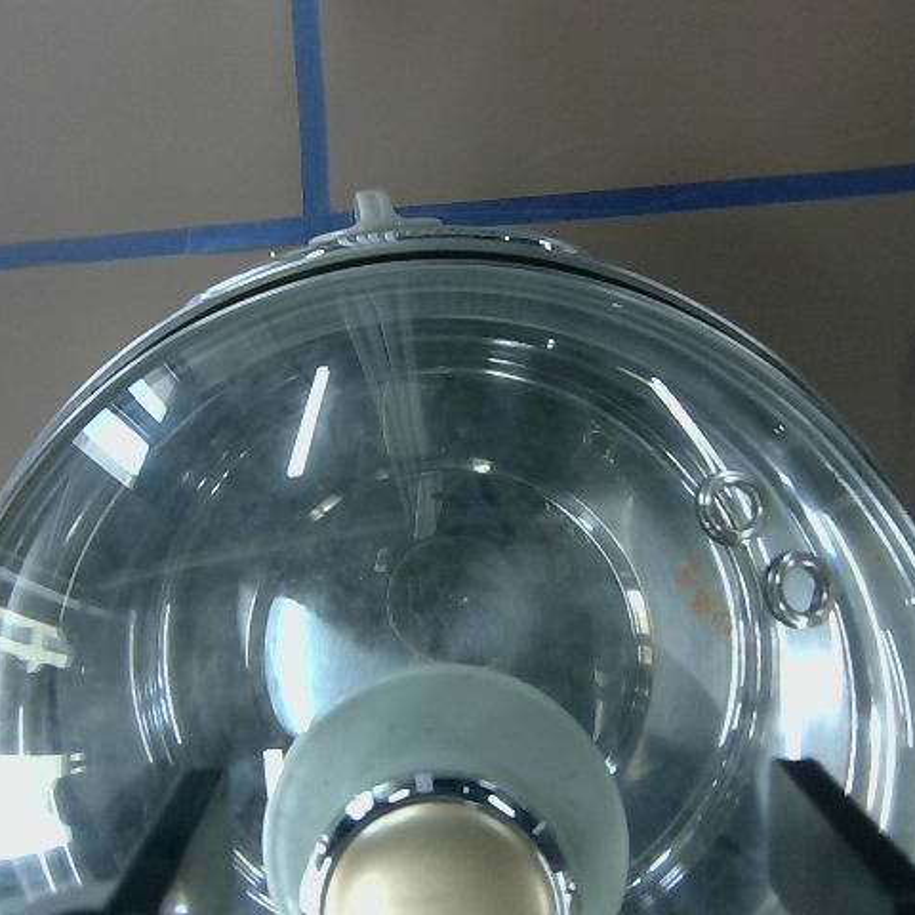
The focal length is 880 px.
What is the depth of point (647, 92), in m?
0.323
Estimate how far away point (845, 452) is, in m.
0.188
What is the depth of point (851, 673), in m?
0.202
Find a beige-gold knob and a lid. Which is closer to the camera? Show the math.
Beige-gold knob: pixel (445, 856), depth ≈ 14.2 cm
Lid: pixel (279, 519), depth ≈ 22.0 cm
Compare the depths: 14.2 < 22.0
Closer to the camera: beige-gold knob
